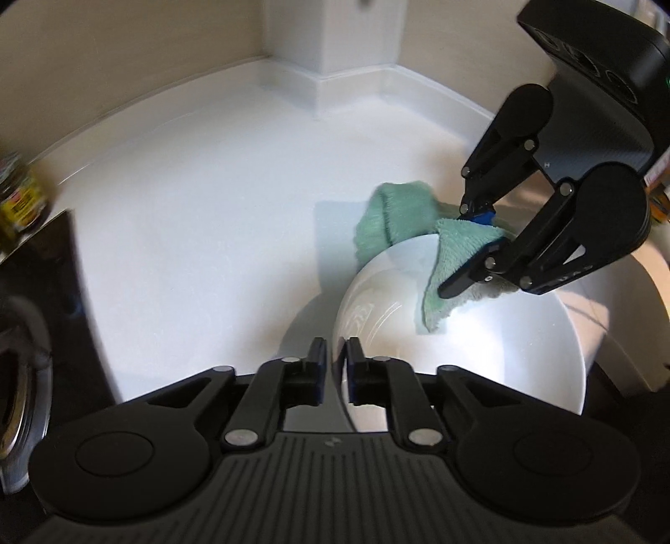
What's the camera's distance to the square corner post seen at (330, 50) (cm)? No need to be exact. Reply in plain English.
The distance between the camera and the square corner post seen at (330, 50) comes out to 32 cm.
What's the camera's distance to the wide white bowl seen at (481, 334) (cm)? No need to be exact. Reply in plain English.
The distance between the camera and the wide white bowl seen at (481, 334) comes out to 19 cm.
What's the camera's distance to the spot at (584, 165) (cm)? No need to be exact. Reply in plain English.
The distance between the camera and the spot at (584, 165) comes out to 9 cm.
